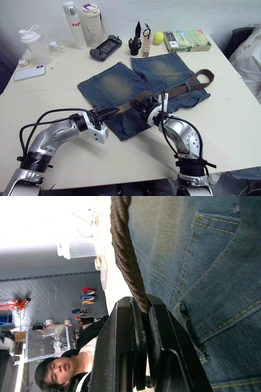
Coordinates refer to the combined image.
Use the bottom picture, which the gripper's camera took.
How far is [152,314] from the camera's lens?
0.225 ft

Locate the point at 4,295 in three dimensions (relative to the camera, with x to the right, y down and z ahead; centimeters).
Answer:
(-76.5, 2.2, 95.2)

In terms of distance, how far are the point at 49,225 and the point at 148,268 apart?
69.5cm

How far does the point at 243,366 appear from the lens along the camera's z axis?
0.289 ft

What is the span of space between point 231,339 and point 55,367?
1038 millimetres

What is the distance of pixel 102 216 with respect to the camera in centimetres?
59.3

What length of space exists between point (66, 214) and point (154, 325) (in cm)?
76.6

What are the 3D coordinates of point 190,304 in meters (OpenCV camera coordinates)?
(0.051, 0.011, 0.134)

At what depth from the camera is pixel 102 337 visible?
63 mm

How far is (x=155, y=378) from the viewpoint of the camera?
63 mm

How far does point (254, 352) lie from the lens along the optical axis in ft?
0.272

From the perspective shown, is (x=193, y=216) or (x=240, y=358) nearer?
(x=240, y=358)

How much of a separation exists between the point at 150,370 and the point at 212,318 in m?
0.065

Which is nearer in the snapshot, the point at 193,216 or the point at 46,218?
the point at 193,216

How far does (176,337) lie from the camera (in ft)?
0.197

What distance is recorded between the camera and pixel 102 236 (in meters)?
0.633

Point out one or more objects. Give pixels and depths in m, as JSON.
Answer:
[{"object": "person", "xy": [61, 369], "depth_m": 0.908}]

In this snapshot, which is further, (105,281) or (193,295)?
(105,281)
